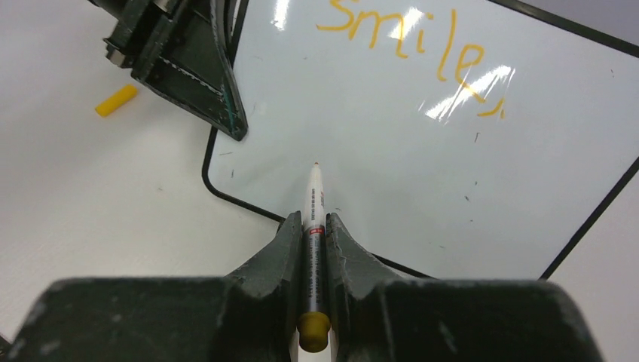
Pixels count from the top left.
Less than 0.2 m between the lens and the small yellow cap seen at 117,100?
A: No
B: Yes
A
Find the distance between point 452,145 and the camera.
A: 1.84 m
B: 0.47 m
C: 0.24 m
D: 0.93 m
C
Tell me the distance from the viewpoint to point 191,42.
A: 0.23 m
B: 0.38 m
A
